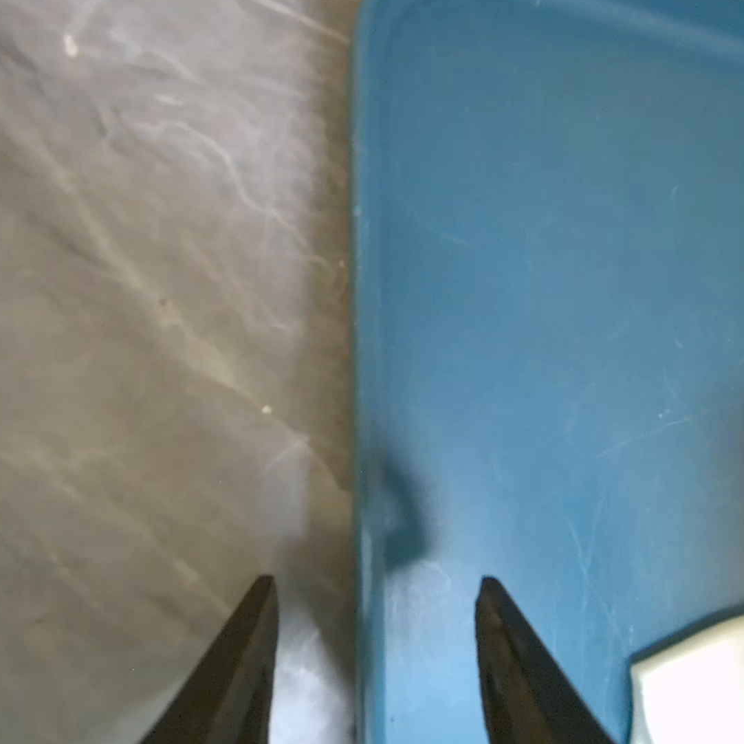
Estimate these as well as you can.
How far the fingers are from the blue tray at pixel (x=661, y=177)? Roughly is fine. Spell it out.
Thirteen centimetres.

